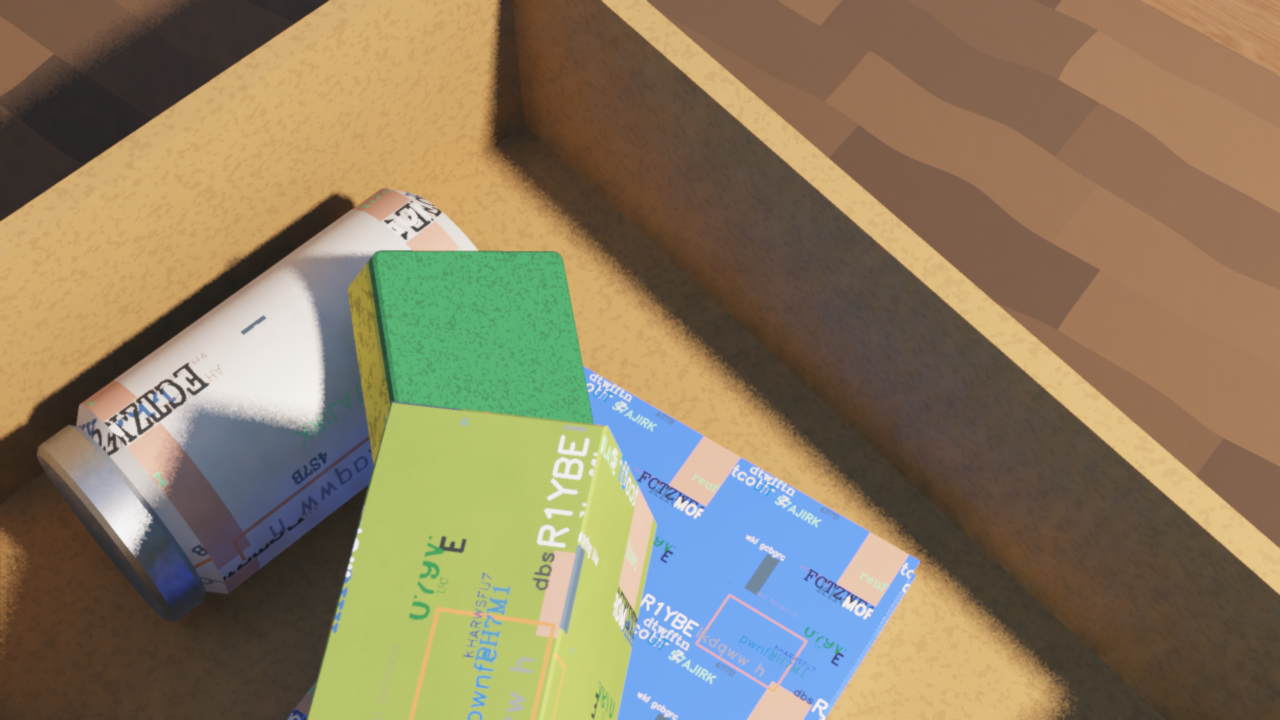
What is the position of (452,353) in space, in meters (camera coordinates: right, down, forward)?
(-0.056, -0.002, 0.604)

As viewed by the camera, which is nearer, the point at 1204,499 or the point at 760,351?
the point at 1204,499

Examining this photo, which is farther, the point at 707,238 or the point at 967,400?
the point at 707,238

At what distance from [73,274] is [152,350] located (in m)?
0.066

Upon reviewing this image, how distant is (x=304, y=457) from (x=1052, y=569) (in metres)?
0.241

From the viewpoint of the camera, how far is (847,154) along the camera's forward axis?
759mm

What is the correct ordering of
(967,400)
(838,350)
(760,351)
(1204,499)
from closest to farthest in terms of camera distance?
(1204,499) → (967,400) → (838,350) → (760,351)

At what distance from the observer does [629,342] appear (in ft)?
2.351

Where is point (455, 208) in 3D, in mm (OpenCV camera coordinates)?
(-68, -56, 745)

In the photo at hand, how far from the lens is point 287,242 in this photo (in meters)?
0.703

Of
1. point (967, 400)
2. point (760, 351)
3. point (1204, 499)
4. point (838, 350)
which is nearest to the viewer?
point (1204, 499)

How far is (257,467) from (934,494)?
0.741 feet

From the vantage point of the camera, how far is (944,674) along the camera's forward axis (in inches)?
25.80

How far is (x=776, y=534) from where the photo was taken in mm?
666

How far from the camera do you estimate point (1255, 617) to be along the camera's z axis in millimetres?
561

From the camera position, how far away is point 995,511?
0.650 m

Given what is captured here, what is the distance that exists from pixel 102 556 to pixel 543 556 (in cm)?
24.1

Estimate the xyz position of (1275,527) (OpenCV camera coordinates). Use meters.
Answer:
(0.216, 0.057, 0.683)

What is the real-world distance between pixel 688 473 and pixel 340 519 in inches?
4.71

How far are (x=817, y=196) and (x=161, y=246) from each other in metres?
0.214

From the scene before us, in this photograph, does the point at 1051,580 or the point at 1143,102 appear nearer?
the point at 1051,580

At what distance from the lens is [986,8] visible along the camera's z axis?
79.2 centimetres

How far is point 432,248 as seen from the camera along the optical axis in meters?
0.647
